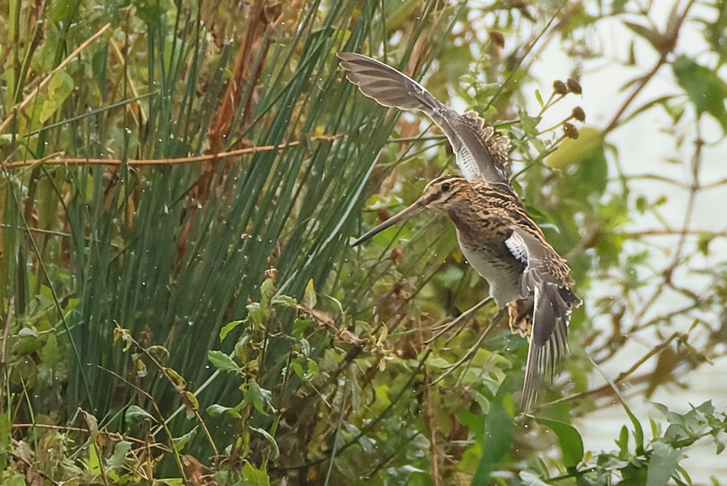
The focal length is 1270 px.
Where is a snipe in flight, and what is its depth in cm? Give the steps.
Pixel: (486, 221)
Opposite edges: (360, 55), (564, 353)
Size in the image = sqrt((564 - 360)**2 + (353 - 55)**2) = 361 px
Actual size ~ 24.9 cm
Distance from the camera = focal length * actual size / size in the image = 1270 * 24.9 / 361 = 87.6 cm
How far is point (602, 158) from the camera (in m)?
0.996
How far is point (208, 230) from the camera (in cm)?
87.6
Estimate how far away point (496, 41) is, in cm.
97.9
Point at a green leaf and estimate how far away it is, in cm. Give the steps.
Pixel: (496, 434)
Opposite edges: (483, 484), (509, 380)
Size in the image = sqrt((509 - 483)**2 + (484 - 380)**2) = 107 px
Actual size ~ 7.6 cm
Distance from the camera = focal length * actual size / size in the image = 1270 * 7.6 / 107 = 90.2 cm
